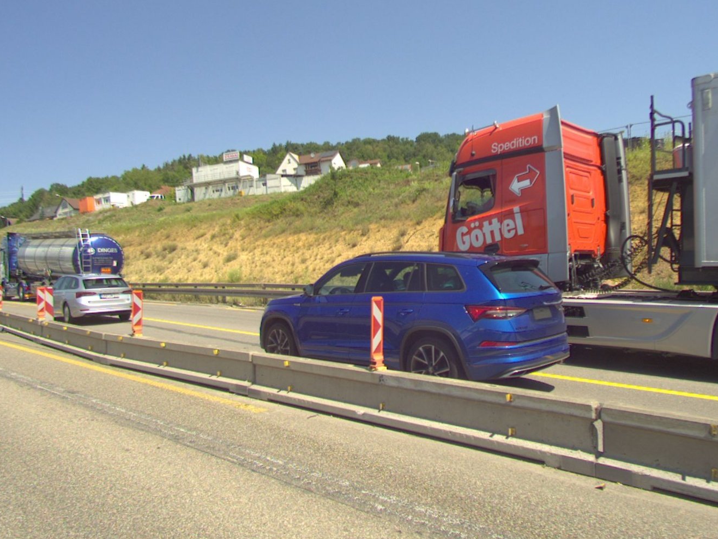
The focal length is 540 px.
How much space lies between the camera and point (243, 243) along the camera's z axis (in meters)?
37.2

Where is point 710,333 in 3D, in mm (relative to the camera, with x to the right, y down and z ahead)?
(4295, 756, 6542)

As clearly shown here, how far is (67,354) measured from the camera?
33.8 feet

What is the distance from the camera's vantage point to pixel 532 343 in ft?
16.8

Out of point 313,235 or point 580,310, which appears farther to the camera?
point 313,235

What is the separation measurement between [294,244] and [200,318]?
14.8m

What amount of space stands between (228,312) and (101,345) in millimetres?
10528

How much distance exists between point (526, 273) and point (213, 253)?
34.9 metres

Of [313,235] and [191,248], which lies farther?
[191,248]

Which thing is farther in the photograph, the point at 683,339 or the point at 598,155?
the point at 598,155

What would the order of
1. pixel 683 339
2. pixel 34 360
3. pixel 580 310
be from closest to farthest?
pixel 580 310 → pixel 683 339 → pixel 34 360

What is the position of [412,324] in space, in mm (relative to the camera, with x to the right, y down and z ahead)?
(605, 598, 6055)

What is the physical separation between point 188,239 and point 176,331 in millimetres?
32648

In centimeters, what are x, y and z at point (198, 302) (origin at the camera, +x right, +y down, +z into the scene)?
(-741, 147, 2534)

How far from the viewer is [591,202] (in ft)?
24.9

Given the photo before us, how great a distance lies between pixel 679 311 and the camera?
22.3ft

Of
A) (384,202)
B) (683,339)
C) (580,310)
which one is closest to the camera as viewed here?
(580,310)

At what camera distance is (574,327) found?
528 cm

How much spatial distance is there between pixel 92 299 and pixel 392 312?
11.7 m

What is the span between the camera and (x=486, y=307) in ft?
17.9

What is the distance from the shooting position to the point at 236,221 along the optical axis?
42249mm

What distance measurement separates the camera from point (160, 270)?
4005 cm

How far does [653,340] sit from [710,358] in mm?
1441
